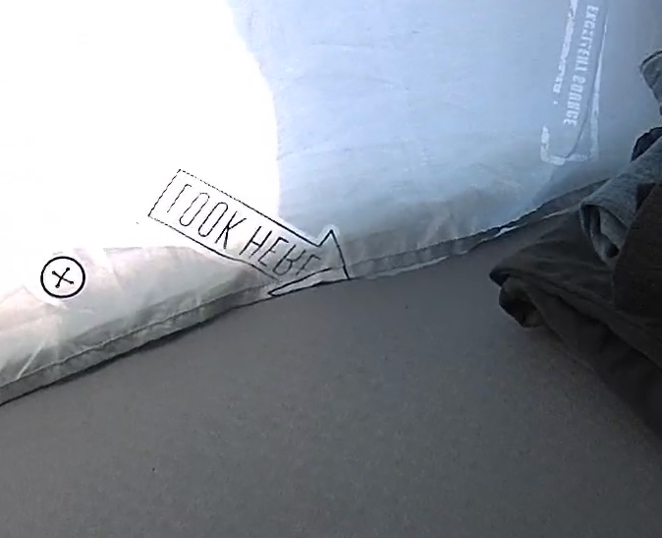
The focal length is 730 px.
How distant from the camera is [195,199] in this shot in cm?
47.5

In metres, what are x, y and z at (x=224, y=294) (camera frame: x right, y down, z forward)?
(-0.069, 0.015, 0.471)

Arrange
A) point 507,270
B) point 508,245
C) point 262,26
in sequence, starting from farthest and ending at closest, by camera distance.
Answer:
point 508,245 → point 262,26 → point 507,270

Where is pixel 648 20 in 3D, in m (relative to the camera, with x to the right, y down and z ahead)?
(0.219, -0.190, 0.475)

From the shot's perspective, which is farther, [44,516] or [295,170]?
[295,170]

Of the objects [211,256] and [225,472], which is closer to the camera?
[225,472]

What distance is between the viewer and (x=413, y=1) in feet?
1.46

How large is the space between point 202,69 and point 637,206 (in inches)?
10.60

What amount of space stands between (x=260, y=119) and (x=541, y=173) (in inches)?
7.78

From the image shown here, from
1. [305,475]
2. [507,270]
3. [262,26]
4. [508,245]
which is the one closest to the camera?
[305,475]

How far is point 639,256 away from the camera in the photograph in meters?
0.28

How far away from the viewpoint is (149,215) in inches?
18.47

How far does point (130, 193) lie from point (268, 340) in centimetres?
13.3

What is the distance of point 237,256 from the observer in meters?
0.48

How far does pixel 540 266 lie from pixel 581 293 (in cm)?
3.7

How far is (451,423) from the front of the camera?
13.42 inches

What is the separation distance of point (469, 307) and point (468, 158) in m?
0.12

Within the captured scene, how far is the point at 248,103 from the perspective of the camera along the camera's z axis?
17.96 inches

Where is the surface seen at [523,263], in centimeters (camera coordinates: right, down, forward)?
(10.1, -0.5, 37.9)

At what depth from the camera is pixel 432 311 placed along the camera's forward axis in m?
0.43

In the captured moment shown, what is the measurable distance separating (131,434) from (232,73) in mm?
223

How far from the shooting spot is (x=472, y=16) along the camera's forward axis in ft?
1.49

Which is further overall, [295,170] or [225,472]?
[295,170]
